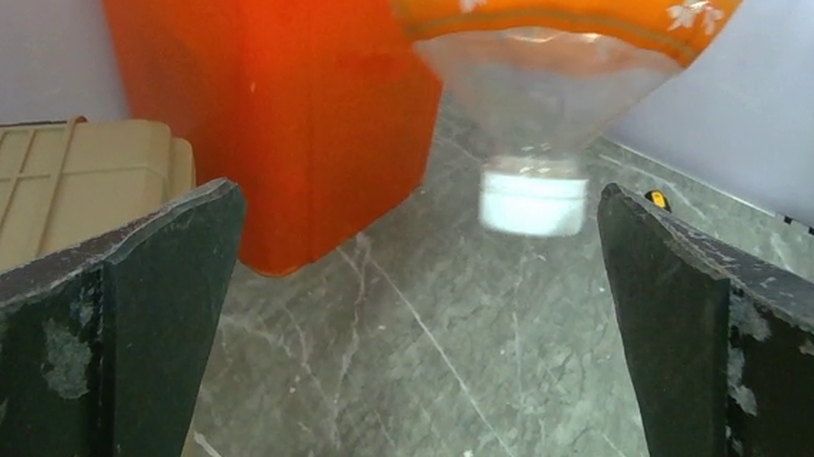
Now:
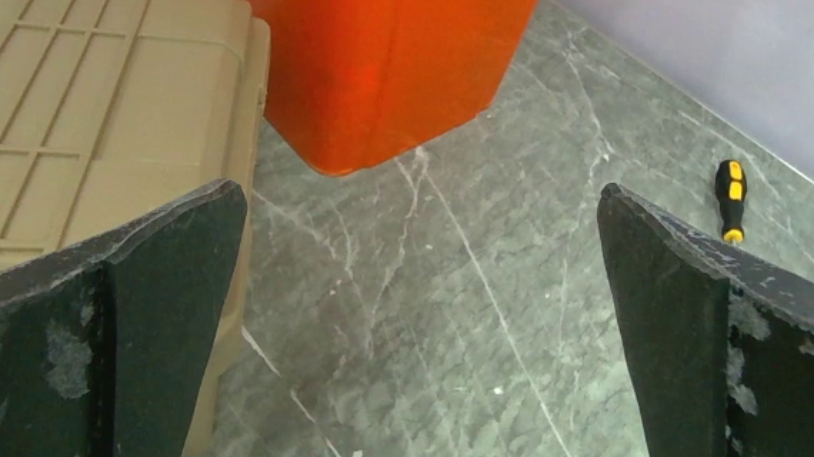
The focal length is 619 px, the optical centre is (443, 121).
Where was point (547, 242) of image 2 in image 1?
[495, 300]
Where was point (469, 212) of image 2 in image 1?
[416, 286]
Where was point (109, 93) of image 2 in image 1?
[39, 230]
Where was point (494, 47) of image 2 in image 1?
[413, 127]
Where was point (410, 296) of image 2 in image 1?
[369, 378]
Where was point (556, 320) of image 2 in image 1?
[514, 374]
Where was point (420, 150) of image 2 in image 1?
[361, 236]
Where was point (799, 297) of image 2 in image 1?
on the gripper
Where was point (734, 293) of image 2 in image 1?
on the gripper
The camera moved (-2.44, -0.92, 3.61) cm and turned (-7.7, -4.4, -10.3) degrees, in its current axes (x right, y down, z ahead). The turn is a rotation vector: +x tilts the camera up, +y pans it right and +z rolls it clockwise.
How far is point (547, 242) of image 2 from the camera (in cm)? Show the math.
Same point in image 1: (495, 300)
Lens distortion: small
Without the rotation = (495, 300) rotated by (7.7, 4.4, 10.3) degrees = (516, 224)
Parallax in x = 516 - 547 = -31 px
Pixels from centre = 516 - 443 = 73 px
Depth = (focal length * move right - pixels from centre * move ahead) / parallax = (619 * (-2.44) - 73 * 3.61) / (-31) = (-1510.36 - 263.53) / (-31) = -1773.89 / (-31) = 57.2 cm
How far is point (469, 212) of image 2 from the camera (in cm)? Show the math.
Same point in image 1: (416, 286)
Lens distortion: small
Without the rotation = (416, 286) rotated by (7.7, 4.4, 10.3) degrees = (443, 197)
Parallax in x = 443 - 469 = -26 px
Pixels from centre = 443 - 443 = 0 px
Depth = (focal length * move right - pixels from centre * move ahead) / parallax = (619 * (-2.44) - 0 * 3.61) / (-26) = (-1510.36 - 0) / (-26) = -1510.36 / (-26) = 58.1 cm
